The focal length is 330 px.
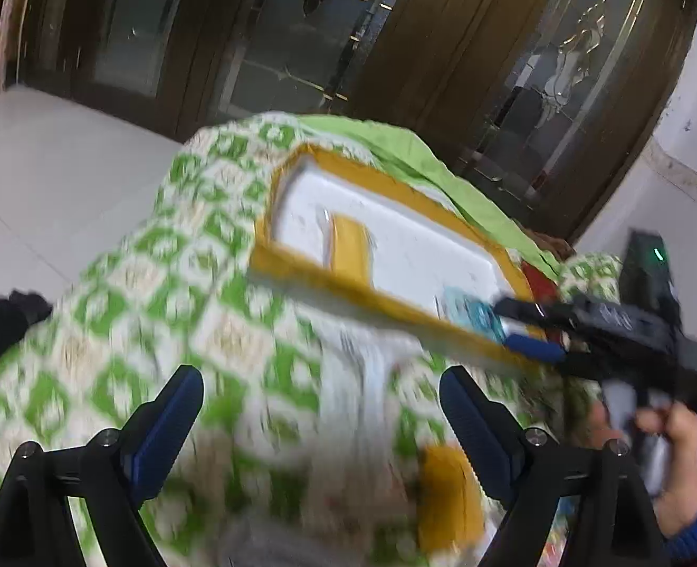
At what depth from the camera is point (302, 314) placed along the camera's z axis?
22.9cm

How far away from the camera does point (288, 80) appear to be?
95.8cm

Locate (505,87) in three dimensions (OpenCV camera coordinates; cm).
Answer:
(52.0, -62.1, 81.9)

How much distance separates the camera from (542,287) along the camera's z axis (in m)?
0.417

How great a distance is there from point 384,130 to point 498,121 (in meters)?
0.691

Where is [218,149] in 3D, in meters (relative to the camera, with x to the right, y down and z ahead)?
(-0.150, -0.157, 0.335)

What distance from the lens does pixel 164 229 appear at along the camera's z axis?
0.232 meters

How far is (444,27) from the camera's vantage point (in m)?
0.739

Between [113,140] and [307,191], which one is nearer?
[307,191]

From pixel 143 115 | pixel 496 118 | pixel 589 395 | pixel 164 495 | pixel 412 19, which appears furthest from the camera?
pixel 143 115

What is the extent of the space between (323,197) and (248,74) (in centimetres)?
97.2

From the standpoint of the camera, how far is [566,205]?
99.7cm

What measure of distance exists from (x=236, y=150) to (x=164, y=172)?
863 millimetres

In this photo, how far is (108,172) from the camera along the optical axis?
857mm

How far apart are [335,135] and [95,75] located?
1.589 m

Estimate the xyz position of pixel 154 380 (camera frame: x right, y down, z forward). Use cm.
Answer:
(-10.2, 5.2, 14.4)

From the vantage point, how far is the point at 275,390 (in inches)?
7.19

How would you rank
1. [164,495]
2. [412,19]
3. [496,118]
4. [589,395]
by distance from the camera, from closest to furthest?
[164,495], [589,395], [412,19], [496,118]

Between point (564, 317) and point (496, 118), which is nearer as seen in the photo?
point (564, 317)

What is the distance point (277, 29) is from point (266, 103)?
287mm

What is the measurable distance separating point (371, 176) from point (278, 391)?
26.0cm

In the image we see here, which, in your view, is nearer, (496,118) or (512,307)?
(512,307)

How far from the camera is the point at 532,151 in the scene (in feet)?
3.045
